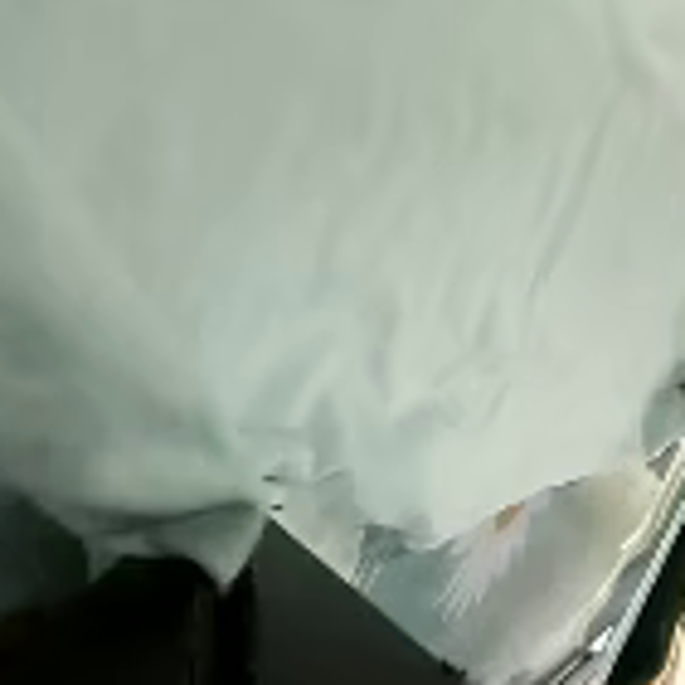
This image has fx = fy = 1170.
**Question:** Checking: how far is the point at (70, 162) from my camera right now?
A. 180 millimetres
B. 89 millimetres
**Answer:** A.

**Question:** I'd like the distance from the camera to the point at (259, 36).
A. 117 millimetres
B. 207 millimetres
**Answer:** B.

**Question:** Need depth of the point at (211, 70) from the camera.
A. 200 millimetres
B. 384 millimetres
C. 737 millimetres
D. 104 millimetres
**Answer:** A.

